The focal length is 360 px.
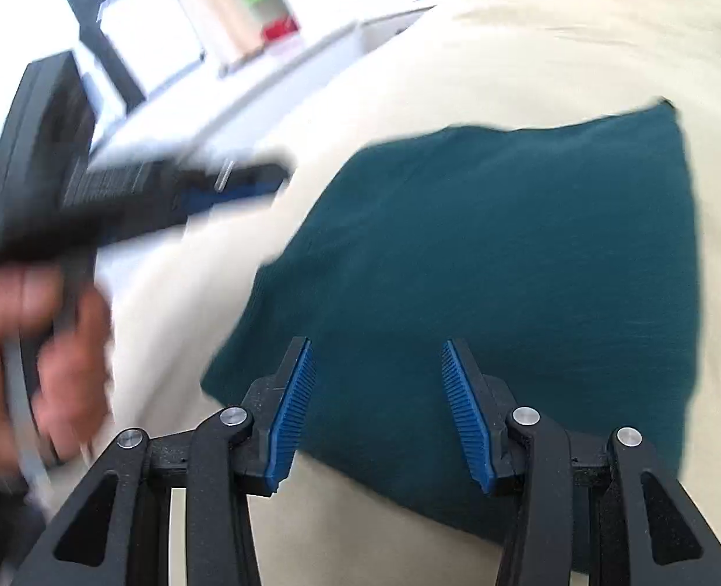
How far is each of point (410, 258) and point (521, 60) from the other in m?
0.365

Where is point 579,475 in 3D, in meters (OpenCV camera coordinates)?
(0.049, 0.044, 0.064)

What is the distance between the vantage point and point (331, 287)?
0.720 feet

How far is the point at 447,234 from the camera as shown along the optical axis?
0.658 ft

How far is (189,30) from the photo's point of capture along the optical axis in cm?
161.3

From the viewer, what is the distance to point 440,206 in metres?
0.216

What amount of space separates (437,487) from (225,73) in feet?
7.548

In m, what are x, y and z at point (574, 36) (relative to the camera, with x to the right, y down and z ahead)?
(0.321, -0.377, 0.366)

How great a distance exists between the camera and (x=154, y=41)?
1510 mm

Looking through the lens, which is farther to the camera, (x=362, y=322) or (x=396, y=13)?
(x=396, y=13)

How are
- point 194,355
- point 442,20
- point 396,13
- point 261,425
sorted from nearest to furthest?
1. point 261,425
2. point 194,355
3. point 442,20
4. point 396,13

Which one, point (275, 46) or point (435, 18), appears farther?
point (275, 46)

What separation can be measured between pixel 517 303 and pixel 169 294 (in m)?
0.322

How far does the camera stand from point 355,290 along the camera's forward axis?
0.209 metres

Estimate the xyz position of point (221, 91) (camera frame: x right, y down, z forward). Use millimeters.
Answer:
(-634, -879, 1345)

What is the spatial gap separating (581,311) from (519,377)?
0.138 ft

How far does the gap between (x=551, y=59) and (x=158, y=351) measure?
552mm

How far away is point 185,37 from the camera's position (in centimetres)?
162.5

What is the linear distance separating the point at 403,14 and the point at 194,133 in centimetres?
100.4

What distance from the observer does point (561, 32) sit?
1.267 ft

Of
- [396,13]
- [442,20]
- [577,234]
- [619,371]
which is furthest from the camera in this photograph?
[396,13]

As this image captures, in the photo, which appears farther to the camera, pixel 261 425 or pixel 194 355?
pixel 194 355

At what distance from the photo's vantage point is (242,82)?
126.3cm
